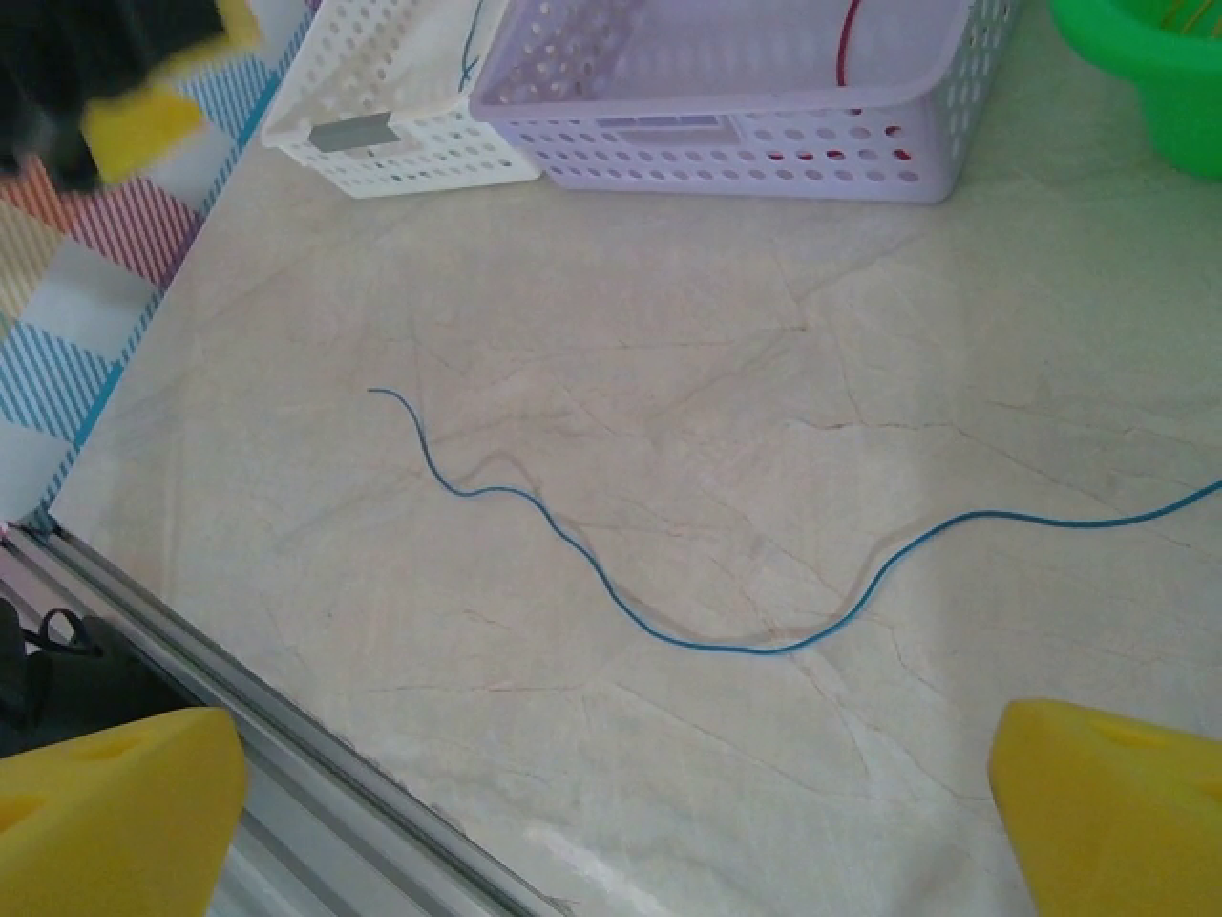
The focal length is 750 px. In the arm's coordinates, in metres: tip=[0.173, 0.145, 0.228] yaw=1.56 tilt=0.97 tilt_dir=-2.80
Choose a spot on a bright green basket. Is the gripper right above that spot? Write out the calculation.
Bright green basket: pixel (1156, 42)
Spot straight below the gripper: (891, 779)
Gap right in the image ≈ 0.121 m
Gap up in the image ≈ 0.195 m
Image right, in the arm's axes = (cos(yaw), sin(yaw)) = (cos(1.56), sin(1.56)) = (0.011, 1.000)
Image up, in the arm's axes = (-sin(yaw), cos(yaw)) = (-1.000, 0.011)
Move = gap right * image right + gap up * image up = 0.121 * (0.011, 1.000) + 0.195 * (-1.000, 0.011) = (-0.194, 0.123) m
Target = tip + move = (0.173, 0.145) + (-0.194, 0.123) = (-0.021, 0.268) m
Distance to move = sqrt((-0.194)^2 + 0.123^2) = 0.230 m
Lined up (within 0.02 m)? 0.230 >= 0.02, so no
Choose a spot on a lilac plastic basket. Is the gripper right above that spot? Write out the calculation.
Lilac plastic basket: pixel (676, 104)
Spot straight below the gripper: (891, 779)
Gap right in the image ≈ -0.036 m
Gap up in the image ≈ 0.283 m
Image right, in the arm's axes = (cos(yaw), sin(yaw)) = (cos(1.56), sin(1.56)) = (0.011, 1.000)
Image up, in the arm's axes = (-sin(yaw), cos(yaw)) = (-1.000, 0.011)
Move = gap right * image right + gap up * image up = -0.036 * (0.011, 1.000) + 0.283 * (-1.000, 0.011) = (-0.283, -0.033) m
Target = tip + move = (0.173, 0.145) + (-0.283, -0.033) = (-0.110, 0.112) m
Distance to move = sqrt((-0.283)^2 + (-0.033)^2) = 0.285 m
Lined up (within 0.02 m)? 0.285 >= 0.02, so no
